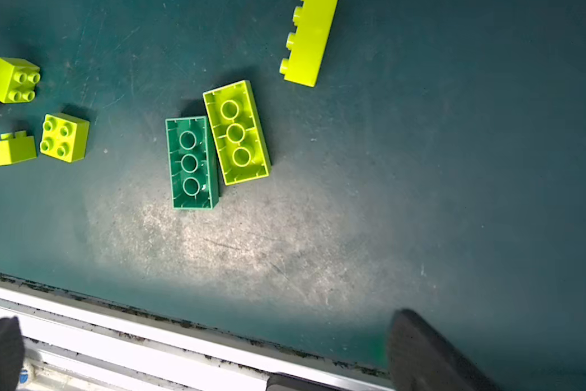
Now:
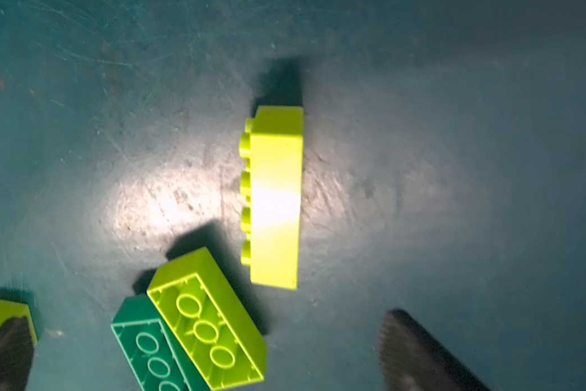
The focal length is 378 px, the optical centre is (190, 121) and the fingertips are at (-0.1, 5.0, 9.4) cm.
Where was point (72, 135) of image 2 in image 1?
out of view
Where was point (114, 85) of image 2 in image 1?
out of view
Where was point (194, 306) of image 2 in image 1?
[233, 110]
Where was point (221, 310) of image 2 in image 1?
[252, 115]
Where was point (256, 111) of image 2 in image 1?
out of view
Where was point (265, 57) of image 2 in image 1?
out of view
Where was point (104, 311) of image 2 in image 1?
[150, 132]
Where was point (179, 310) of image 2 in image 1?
[221, 113]
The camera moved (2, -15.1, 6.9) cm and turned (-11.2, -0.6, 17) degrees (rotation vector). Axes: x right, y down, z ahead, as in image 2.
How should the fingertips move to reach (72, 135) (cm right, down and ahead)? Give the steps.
In image 1: out of view, so can't triangulate
Estimated depth ≈ 19.9 cm
Right of the camera = (x − centre x) × depth / focal length = (72 − 190) × 19.9 / 378 = -6.2 cm
Down from the camera = (y − centre y) × depth / focal length = (135 − 121) × 19.9 / 378 = 0.7 cm
Offset = (right, down, depth) − fingertips = (-6.2, 0.7, 19.9) − (-0.1, 5.0, 9.4) = (-6.1, -4.3, 10.5) cm
Would the fingertips close on that exact spot? no
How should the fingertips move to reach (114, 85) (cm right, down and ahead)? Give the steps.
In image 1: out of view, so can't triangulate
Estimated depth ≈ 18.3 cm
Right of the camera = (x − centre x) × depth / focal length = (114 − 190) × 18.3 / 378 = -3.7 cm
Down from the camera = (y − centre y) × depth / focal length = (85 − 121) × 18.3 / 378 = -1.7 cm
Offset = (right, down, depth) − fingertips = (-3.7, -1.7, 18.3) − (-0.1, 5.0, 9.4) = (-3.6, -6.7, 8.9) cm
Would the fingertips close on that exact spot? no
